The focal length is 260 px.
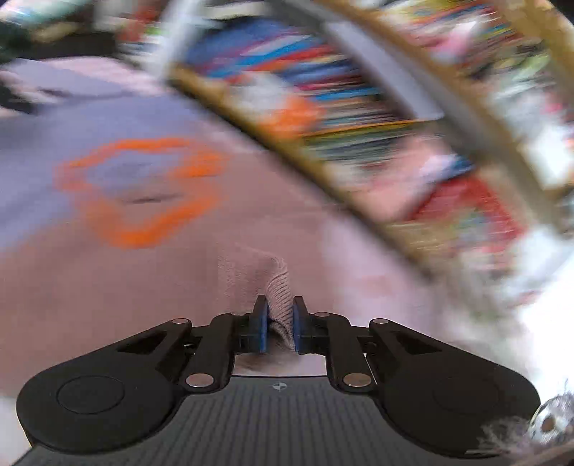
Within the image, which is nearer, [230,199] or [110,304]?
[110,304]

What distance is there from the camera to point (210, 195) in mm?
345

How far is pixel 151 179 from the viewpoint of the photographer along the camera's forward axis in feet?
0.99

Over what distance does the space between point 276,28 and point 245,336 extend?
588 millimetres

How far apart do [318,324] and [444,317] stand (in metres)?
0.34

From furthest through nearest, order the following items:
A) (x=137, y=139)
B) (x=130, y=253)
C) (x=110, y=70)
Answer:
(x=110, y=70)
(x=137, y=139)
(x=130, y=253)

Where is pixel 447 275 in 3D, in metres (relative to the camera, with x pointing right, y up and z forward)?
(0.323, -0.071, 0.432)

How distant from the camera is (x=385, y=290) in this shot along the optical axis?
0.42 meters

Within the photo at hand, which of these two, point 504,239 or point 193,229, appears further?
point 504,239

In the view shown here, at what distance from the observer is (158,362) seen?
63mm

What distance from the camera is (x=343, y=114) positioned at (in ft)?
1.55

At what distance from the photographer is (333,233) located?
0.46 metres

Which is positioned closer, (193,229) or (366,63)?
(193,229)

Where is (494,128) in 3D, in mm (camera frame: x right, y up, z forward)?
(367, 186, 310)

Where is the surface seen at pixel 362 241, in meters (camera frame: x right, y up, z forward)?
(0.162, -0.006, 0.495)

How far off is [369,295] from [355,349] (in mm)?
340

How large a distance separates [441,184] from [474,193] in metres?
0.09

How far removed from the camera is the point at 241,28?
0.45 metres

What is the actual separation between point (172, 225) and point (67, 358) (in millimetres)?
176

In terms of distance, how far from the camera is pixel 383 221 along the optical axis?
46.5 cm

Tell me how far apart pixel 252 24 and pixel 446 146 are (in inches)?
19.20

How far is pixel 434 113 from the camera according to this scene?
432mm

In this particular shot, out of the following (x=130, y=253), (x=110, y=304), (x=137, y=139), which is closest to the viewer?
(x=110, y=304)
